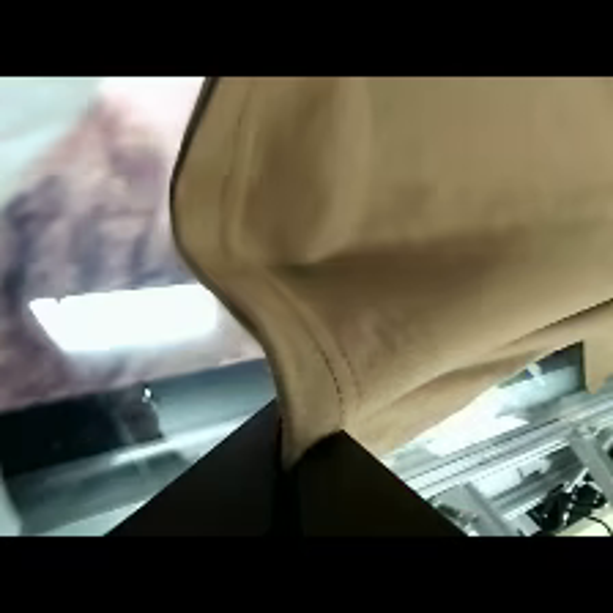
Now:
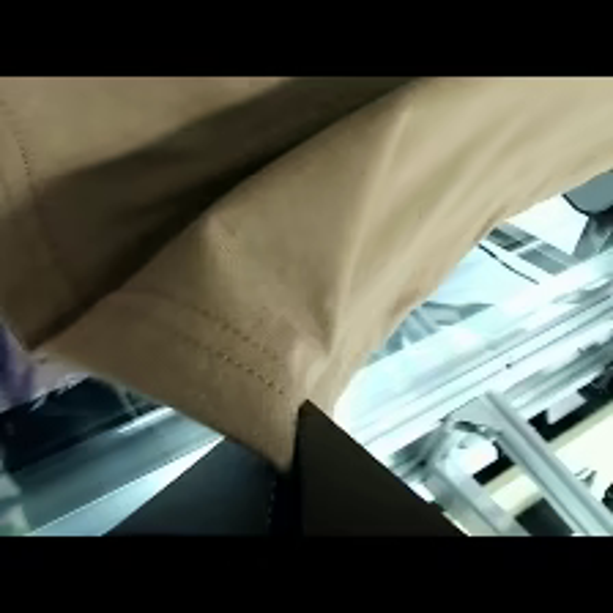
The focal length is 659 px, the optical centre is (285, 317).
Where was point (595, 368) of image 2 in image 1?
[539, 493]
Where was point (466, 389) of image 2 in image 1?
[446, 478]
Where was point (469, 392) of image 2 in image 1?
[448, 481]
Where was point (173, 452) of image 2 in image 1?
hidden
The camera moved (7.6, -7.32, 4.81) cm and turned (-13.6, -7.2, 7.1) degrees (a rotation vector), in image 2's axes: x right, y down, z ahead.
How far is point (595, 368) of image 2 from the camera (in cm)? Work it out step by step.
Match in image 1: (539, 493)
Lens distortion: small
Corrected for the turn = (539, 493) rotated by (13.6, 7.2, -7.1) degrees = (641, 300)
Parallax in y = 300 - 368 = -68 px
Pixels from centre = 300 - 317 = -17 px
Depth = (focal length * move down - pixels from centre * move ahead) / parallax = (659 * (-7.32) - (-17) * 4.81) / (-68) = (-4823.88 - (-81.77)) / (-68) = -4742.11 / (-68) = 69.7 cm
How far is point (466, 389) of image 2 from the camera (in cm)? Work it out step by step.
Match in image 1: (446, 478)
Lens distortion: small
Corrected for the turn = (446, 478) rotated by (13.6, 7.2, -7.1) degrees = (541, 295)
Parallax in y = 295 - 389 = -94 px
Pixels from centre = 295 - 317 = -22 px
Depth = (focal length * move down - pixels from centre * move ahead) / parallax = (659 * (-7.32) - (-22) * 4.81) / (-94) = (-4823.88 - (-105.82)) / (-94) = -4718.06 / (-94) = 50.2 cm
